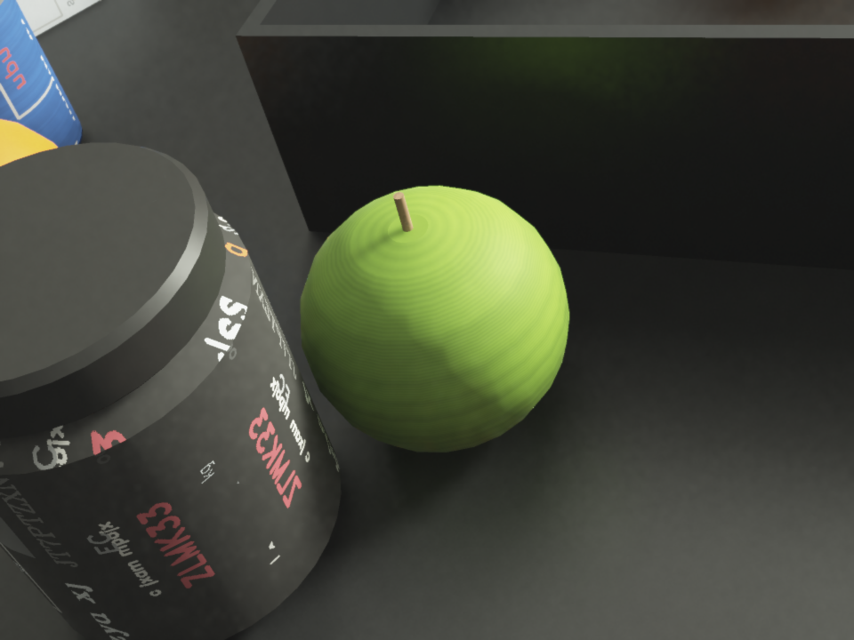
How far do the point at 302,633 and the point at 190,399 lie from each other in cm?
7.9

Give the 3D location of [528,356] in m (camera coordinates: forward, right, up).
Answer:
(0.263, 0.024, -0.008)

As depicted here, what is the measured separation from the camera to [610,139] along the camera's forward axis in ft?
0.995

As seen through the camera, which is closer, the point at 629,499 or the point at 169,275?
the point at 169,275

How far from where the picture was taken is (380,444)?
0.303 meters

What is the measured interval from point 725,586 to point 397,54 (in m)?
0.159

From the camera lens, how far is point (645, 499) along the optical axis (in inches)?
10.83

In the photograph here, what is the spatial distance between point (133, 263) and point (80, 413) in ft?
0.100

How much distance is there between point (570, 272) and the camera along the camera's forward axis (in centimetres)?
33.3

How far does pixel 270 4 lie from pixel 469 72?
6.6 centimetres

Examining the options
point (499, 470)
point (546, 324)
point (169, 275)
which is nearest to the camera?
point (169, 275)

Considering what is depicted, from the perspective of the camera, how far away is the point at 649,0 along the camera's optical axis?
416 mm

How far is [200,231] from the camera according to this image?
0.728 ft

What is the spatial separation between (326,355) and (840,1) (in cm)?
24.0

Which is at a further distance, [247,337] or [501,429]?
[501,429]

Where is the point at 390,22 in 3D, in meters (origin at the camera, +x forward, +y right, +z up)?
(0.402, -0.013, 0.106)

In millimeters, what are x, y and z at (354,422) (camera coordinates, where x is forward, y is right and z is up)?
(277, -18, -25)

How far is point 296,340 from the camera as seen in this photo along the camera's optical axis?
1.105 feet

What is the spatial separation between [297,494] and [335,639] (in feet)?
0.120

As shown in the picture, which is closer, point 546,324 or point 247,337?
point 247,337

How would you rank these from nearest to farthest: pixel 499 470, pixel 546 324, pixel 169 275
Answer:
1. pixel 169 275
2. pixel 546 324
3. pixel 499 470

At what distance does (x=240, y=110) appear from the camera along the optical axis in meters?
0.427

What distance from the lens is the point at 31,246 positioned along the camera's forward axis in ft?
0.747
